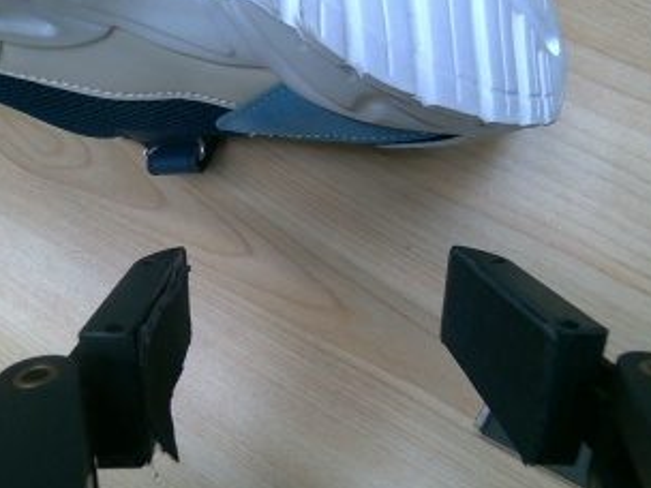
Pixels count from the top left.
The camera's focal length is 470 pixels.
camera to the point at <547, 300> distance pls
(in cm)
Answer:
Around 8.1 centimetres.
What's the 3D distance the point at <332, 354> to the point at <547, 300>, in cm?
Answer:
Around 9.9 centimetres.
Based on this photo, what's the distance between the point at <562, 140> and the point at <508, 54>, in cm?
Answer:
Around 6.6 centimetres.
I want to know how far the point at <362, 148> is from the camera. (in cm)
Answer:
Around 17.8 centimetres.
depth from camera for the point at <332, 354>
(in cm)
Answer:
Around 16.8 centimetres.
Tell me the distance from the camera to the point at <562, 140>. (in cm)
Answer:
Around 17.9 centimetres.
